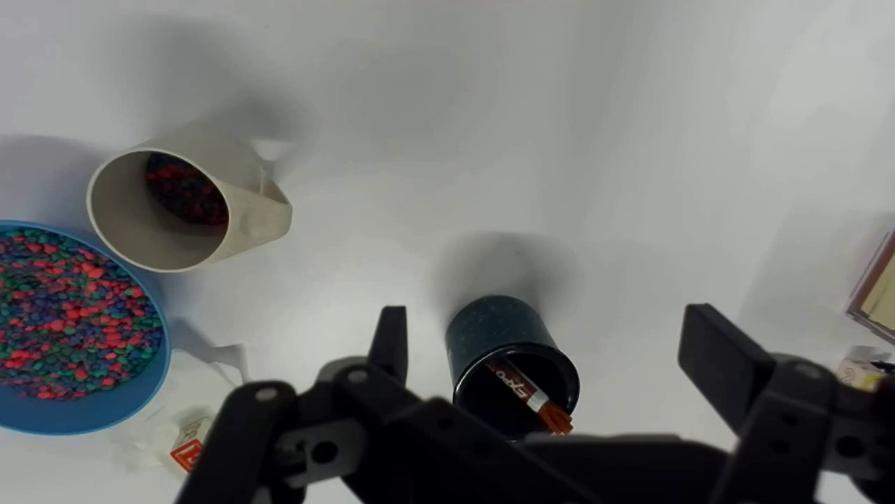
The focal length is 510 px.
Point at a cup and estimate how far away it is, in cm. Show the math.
Location: (169, 246)
Edges: (96, 232), (263, 170)
Size in the image = sqrt((263 - 96)**2 + (232 - 170)**2) = 178 px
Physical size ~ 11.9 cm
Distance from the camera = focal length * physical size / size in the image = 510 * 11.9 / 178 = 34.1 cm
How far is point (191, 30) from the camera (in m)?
0.360
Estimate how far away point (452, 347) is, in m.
0.448
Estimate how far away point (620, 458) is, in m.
0.092
